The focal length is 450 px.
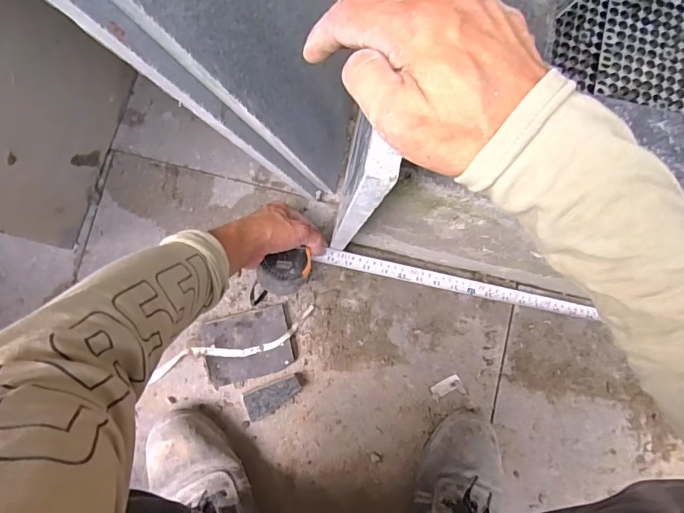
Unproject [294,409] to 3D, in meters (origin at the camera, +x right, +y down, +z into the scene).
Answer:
(-0.065, 0.209, 0.608)

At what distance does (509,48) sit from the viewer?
0.210 meters

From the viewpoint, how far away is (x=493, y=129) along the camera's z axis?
0.661 feet

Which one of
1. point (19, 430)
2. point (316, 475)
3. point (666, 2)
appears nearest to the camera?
point (19, 430)

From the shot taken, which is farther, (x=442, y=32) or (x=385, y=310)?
(x=385, y=310)

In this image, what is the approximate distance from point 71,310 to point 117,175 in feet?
1.376

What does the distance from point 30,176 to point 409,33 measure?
0.483 meters

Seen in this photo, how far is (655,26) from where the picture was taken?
2.980 ft

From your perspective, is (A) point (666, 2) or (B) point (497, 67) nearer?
(B) point (497, 67)

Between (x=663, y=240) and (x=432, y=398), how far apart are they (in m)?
0.472

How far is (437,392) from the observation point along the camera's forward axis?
0.622 m

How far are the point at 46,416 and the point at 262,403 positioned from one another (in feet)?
1.357

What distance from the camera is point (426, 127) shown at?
206 mm

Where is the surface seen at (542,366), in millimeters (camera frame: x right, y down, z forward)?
(287, 159, 639)

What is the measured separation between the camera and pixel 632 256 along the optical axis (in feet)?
0.660

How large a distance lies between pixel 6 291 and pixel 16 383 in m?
0.495

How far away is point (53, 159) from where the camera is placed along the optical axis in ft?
1.733

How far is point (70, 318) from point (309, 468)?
43.9cm

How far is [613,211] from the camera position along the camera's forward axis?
0.198 metres

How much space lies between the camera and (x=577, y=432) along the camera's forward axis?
63.3cm

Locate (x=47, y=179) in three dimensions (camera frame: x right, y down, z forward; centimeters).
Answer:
(-34.9, -9.2, 52.7)

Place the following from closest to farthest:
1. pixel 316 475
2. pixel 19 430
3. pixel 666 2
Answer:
1. pixel 19 430
2. pixel 316 475
3. pixel 666 2

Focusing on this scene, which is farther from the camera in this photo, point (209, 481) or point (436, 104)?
point (209, 481)
